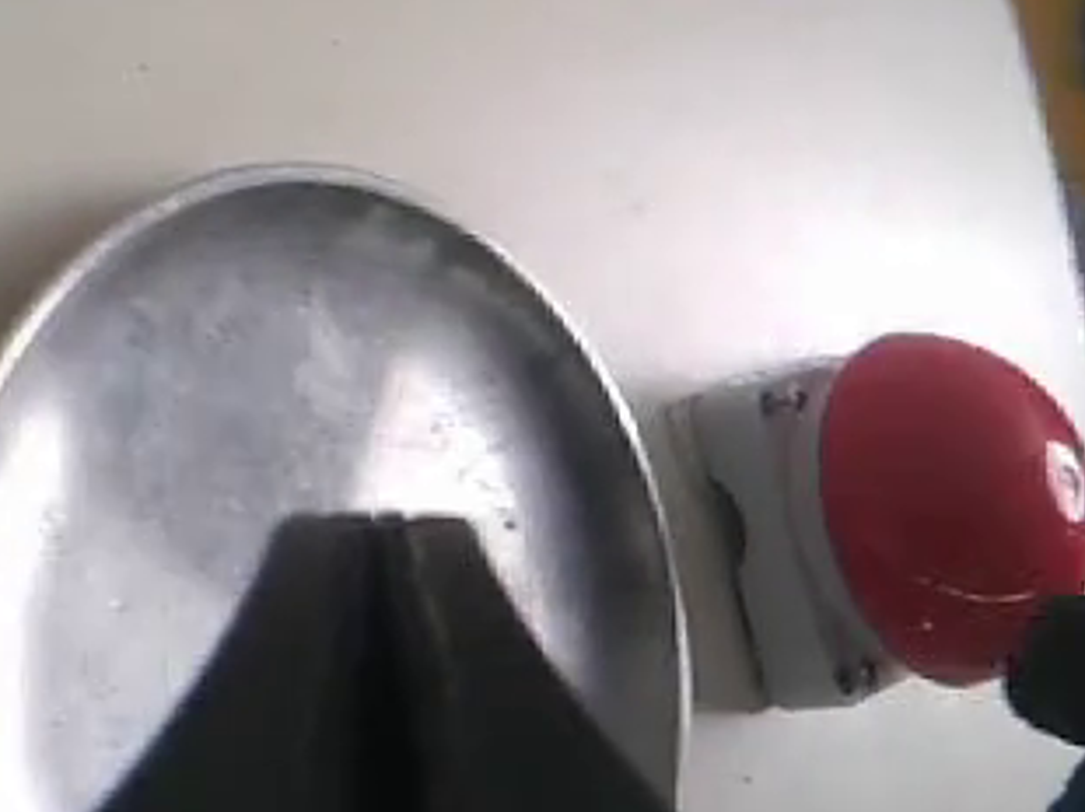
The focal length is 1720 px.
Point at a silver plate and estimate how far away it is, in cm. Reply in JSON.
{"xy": [285, 344], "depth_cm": 36.8}
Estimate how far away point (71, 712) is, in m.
0.317
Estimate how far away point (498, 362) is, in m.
0.402
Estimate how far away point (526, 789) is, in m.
0.082
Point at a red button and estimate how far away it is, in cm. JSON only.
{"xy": [953, 467], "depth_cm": 42.9}
